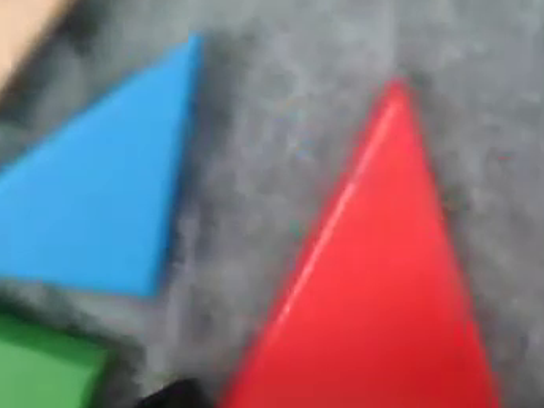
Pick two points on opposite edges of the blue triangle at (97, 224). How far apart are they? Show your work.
Real size: about 2.4 cm
Edge pixels: (39, 142), (148, 295)
Size in pixels = sqrt((148 - 39)^2 + (295 - 142)^2) = 188 px
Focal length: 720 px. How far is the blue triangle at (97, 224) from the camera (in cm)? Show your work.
Depth = focal length * real size / size in pixels = 720 * 2.4 / 188 = 9.2 cm
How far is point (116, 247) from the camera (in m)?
0.093
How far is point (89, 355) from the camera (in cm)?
10.7
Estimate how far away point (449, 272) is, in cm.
9.8
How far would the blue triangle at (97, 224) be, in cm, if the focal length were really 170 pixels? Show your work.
Depth = focal length * real size / size in pixels = 170 * 2.4 / 188 = 2.2 cm
